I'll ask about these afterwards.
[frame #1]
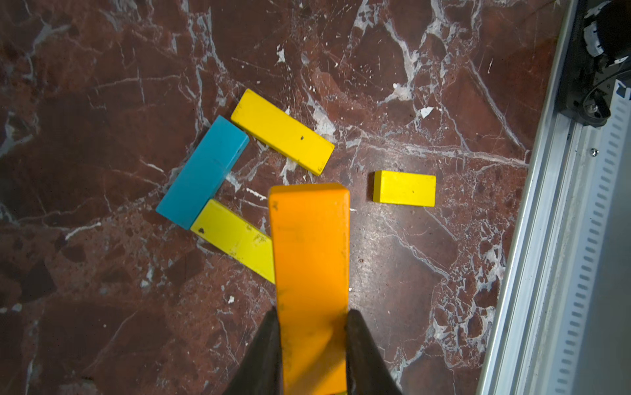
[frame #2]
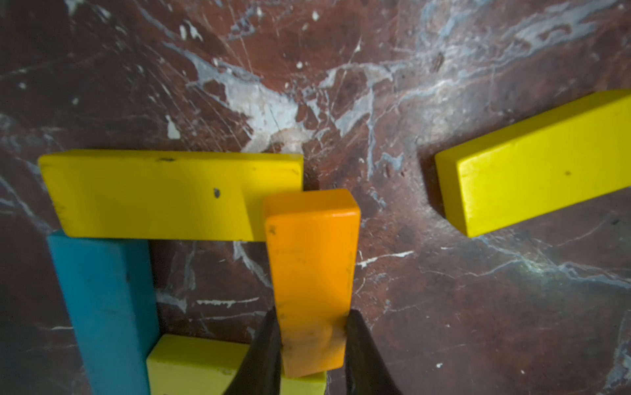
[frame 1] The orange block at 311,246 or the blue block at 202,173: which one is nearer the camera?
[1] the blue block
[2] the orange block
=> 2
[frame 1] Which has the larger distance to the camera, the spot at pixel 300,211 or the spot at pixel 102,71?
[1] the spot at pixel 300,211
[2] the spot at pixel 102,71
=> 2
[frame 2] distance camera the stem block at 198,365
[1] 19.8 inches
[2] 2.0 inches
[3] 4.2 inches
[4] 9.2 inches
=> 3
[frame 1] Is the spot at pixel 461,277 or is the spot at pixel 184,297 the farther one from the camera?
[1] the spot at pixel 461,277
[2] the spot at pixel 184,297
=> 1
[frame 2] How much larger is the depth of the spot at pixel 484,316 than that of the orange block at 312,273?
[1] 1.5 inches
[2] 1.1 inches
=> 1
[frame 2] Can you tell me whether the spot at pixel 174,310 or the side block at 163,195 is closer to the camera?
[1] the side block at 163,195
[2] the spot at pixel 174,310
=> 1
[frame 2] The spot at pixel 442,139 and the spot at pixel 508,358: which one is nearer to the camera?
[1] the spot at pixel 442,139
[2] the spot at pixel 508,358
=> 1
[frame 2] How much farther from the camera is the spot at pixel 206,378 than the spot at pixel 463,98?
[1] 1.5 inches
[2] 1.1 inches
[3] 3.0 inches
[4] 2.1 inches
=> 2
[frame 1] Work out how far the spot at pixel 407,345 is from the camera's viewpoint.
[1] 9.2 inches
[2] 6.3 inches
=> 1
